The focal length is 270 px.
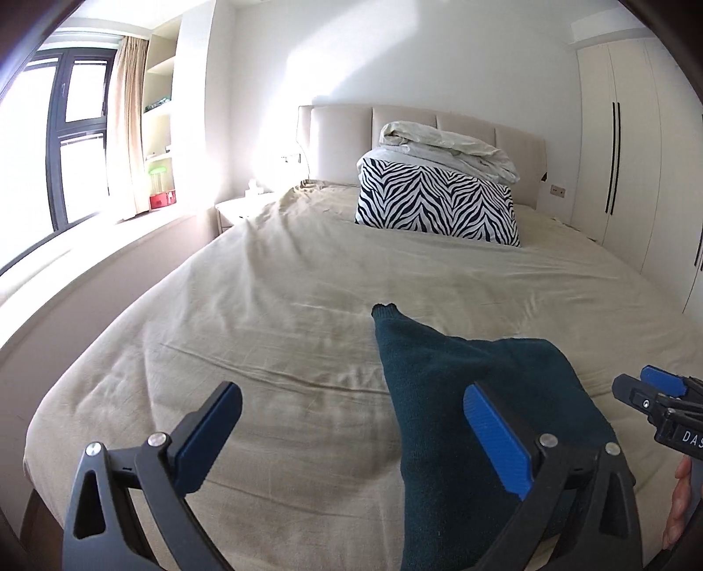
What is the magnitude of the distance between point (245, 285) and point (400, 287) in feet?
0.89

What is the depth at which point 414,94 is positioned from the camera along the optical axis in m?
1.45

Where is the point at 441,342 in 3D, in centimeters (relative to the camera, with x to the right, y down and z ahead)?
(9.7, 4.3, 28.0)

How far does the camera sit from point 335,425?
225 mm

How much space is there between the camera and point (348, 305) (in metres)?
0.40

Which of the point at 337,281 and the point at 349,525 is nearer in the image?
the point at 349,525

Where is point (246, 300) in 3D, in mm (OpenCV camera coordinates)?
(-165, -4, 402)

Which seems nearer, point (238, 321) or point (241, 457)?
point (241, 457)

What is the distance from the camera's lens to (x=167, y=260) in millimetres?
1355

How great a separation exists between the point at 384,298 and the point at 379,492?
30.3 cm

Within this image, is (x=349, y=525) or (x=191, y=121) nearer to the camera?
(x=349, y=525)

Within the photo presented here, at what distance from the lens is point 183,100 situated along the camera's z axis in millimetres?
1279

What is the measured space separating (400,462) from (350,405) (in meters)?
0.07

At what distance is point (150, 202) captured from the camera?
167.8 centimetres

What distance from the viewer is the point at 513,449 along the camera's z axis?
0.211 feet

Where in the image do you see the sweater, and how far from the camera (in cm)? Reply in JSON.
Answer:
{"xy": [439, 388], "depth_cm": 21.3}

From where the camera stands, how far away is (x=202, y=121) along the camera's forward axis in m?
1.39

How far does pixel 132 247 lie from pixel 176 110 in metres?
1.21
